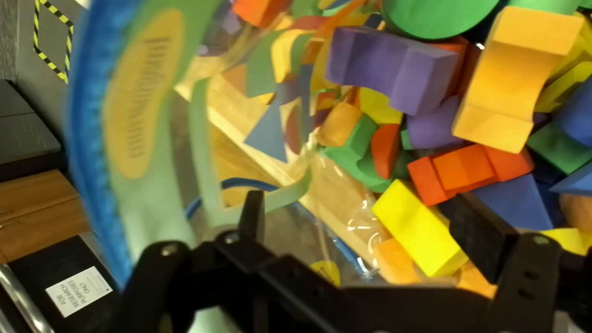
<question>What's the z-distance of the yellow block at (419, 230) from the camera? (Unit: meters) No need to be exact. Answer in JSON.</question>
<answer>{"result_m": 0.27}</answer>
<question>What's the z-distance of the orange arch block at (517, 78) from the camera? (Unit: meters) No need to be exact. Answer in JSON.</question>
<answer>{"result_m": 0.20}</answer>
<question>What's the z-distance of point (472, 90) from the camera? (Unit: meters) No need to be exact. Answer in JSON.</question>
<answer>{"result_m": 0.21}</answer>
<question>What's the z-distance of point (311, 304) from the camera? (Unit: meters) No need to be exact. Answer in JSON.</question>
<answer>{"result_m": 0.08}</answer>
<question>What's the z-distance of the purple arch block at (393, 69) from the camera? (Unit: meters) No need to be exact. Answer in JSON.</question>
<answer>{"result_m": 0.23}</answer>
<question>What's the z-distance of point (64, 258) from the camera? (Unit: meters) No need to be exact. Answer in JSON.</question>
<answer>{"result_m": 2.19}</answer>
